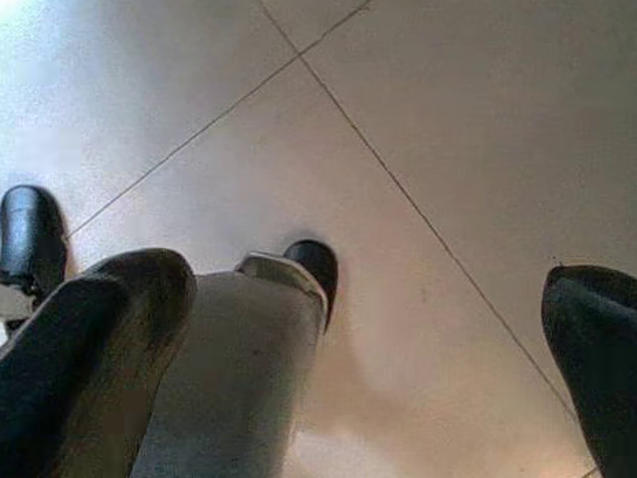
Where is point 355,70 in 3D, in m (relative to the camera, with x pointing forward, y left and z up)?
(0.593, -0.040, 0.181)

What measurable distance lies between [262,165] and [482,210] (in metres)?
0.245

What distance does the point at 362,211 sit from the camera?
60.8 cm

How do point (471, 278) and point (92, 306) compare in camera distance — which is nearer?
point (92, 306)

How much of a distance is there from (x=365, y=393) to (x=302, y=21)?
414 mm

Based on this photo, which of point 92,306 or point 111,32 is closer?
point 92,306

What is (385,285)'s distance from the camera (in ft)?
2.009

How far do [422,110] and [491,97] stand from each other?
73 mm

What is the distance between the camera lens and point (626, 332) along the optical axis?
0.244 ft

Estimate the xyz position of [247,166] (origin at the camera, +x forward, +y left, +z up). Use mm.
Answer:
(613, 78, 80)

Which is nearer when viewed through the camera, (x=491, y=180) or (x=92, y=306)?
(x=92, y=306)

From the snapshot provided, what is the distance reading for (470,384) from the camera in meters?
0.613

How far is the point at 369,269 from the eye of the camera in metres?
0.613

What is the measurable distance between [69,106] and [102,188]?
0.098 meters

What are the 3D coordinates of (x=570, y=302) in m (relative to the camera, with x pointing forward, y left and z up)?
(0.089, -0.041, -0.010)

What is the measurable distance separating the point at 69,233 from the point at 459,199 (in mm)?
441

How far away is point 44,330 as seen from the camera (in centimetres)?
6.7

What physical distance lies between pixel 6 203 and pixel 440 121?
494 millimetres

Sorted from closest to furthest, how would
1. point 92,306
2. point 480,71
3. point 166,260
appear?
point 92,306, point 166,260, point 480,71

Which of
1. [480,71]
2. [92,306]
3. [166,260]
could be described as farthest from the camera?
[480,71]

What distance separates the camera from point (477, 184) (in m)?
0.595

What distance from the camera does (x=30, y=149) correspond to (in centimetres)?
63.0

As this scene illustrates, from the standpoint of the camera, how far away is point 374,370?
2.035 feet
